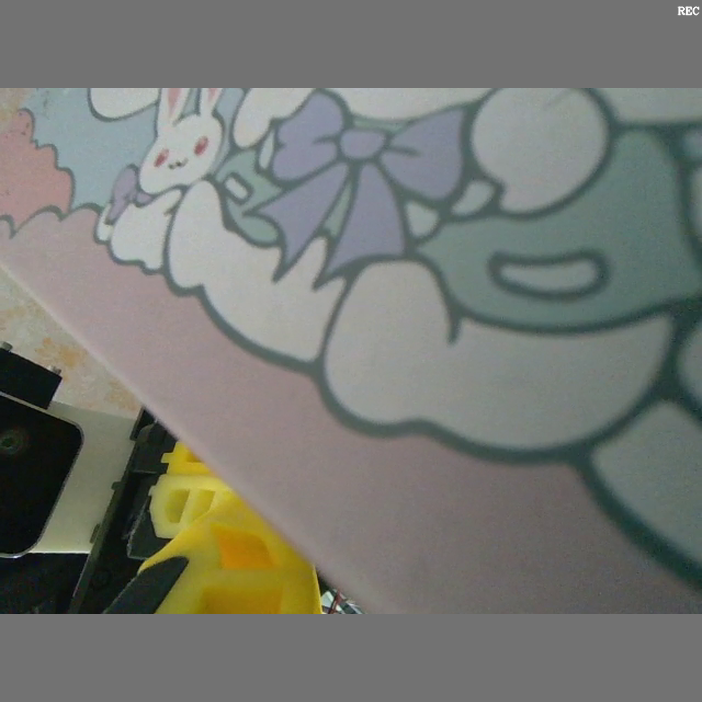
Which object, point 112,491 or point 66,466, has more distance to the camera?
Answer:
point 112,491
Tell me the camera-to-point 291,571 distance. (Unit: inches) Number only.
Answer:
2.4
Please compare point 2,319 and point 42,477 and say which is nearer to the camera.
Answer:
point 42,477
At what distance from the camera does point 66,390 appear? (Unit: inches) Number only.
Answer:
21.9
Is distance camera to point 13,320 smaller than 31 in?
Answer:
Yes.
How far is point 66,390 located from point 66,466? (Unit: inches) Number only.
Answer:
19.9
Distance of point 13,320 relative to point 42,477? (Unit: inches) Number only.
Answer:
19.7
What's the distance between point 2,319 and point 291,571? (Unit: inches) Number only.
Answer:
24.1
